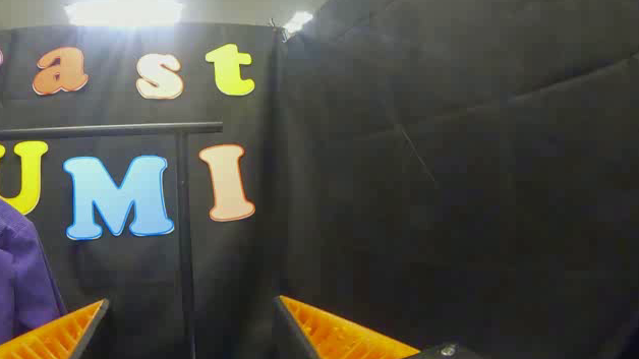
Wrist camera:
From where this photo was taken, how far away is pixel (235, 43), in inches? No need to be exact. 49 in.
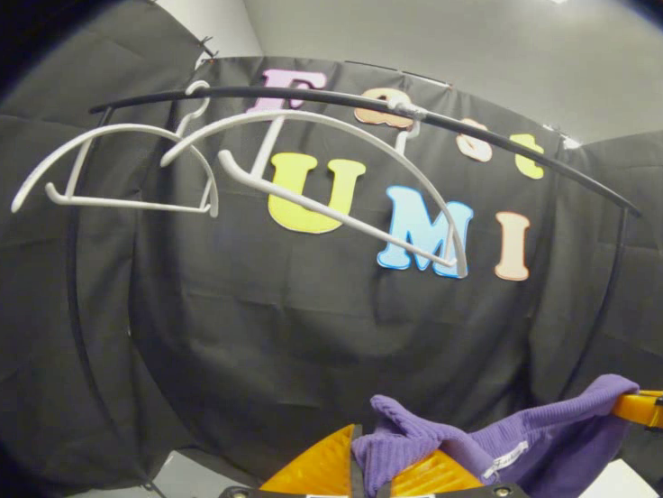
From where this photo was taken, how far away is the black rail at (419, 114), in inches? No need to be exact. 12 in.
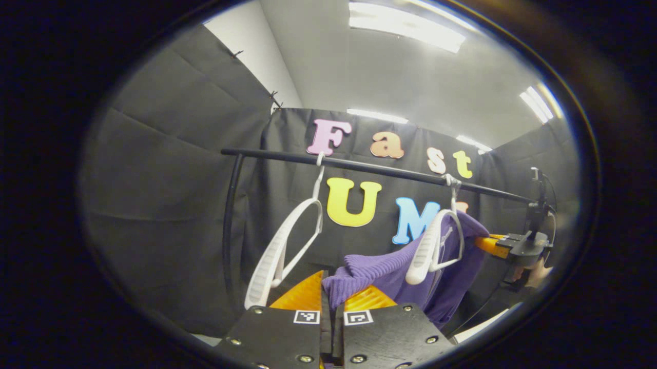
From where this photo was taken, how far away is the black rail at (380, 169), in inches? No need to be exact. 11 in.
